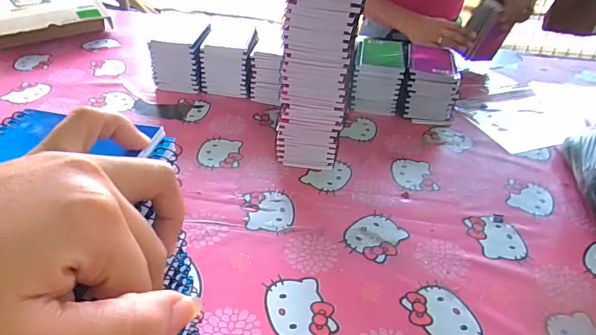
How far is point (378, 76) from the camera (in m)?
0.76
